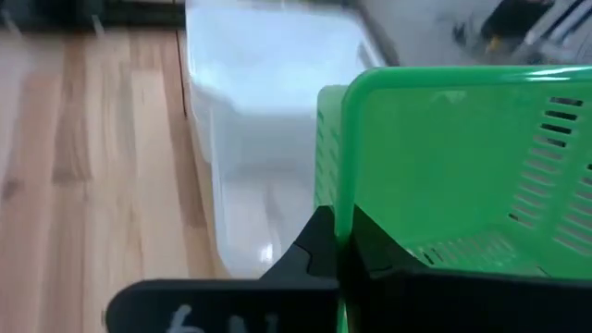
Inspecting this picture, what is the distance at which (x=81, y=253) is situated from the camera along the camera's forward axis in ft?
1.03

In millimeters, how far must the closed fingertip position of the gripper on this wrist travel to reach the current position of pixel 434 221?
107

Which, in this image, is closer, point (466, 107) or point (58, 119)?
point (466, 107)

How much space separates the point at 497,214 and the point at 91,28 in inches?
24.36

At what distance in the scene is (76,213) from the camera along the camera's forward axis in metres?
0.33

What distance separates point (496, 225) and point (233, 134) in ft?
0.78

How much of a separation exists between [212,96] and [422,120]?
179 millimetres

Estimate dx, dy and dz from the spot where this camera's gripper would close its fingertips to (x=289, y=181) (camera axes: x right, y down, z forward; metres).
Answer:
(-0.022, -0.001, 0.274)

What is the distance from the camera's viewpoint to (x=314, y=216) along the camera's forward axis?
9.6 cm

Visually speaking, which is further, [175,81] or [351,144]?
[175,81]

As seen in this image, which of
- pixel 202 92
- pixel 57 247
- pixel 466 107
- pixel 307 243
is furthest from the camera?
pixel 57 247

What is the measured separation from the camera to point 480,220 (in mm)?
192

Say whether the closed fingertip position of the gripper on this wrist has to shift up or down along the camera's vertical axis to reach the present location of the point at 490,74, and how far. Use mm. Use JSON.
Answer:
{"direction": "up", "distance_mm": 48}

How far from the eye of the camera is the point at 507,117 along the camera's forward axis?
171 mm

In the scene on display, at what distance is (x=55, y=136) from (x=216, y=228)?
242 millimetres

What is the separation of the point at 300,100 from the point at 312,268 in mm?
274

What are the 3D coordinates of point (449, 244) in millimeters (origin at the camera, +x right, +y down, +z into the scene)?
(94, 48, 186)

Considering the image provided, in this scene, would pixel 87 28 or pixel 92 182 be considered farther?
pixel 87 28

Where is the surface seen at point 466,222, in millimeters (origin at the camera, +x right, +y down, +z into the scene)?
(107, 35, 190)

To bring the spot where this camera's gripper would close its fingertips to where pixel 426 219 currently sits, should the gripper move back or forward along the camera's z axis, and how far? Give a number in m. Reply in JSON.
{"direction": "forward", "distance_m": 0.075}

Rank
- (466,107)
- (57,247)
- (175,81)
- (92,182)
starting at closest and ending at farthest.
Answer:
(466,107) < (57,247) < (92,182) < (175,81)

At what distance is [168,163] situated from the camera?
397 mm

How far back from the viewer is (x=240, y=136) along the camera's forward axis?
31.2cm

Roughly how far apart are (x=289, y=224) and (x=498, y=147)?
0.763 ft

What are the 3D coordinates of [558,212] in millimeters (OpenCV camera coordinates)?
(150, 26, 172)

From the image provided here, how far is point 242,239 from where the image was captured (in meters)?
0.34

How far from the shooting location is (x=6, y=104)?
38.4cm
